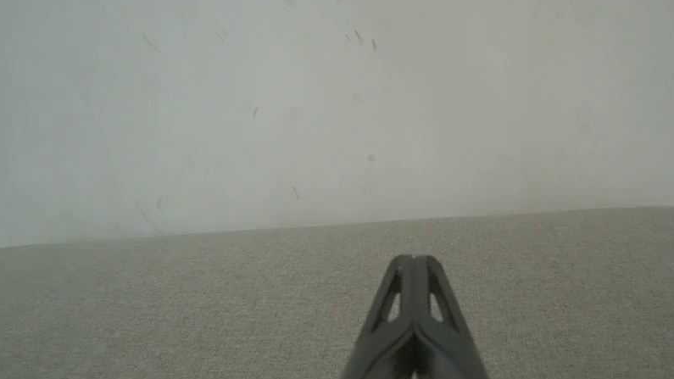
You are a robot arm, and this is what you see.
true distance point x=6, y=270 to point x=337, y=34 (inches) = 19.6
point x=602, y=94 depth value (inches) = 20.4
point x=68, y=331-to-point x=6, y=270 depth gap (inches) = 7.1
depth of point x=337, y=34 (inches) = 22.6
point x=183, y=148 z-depth (inches) = 27.3
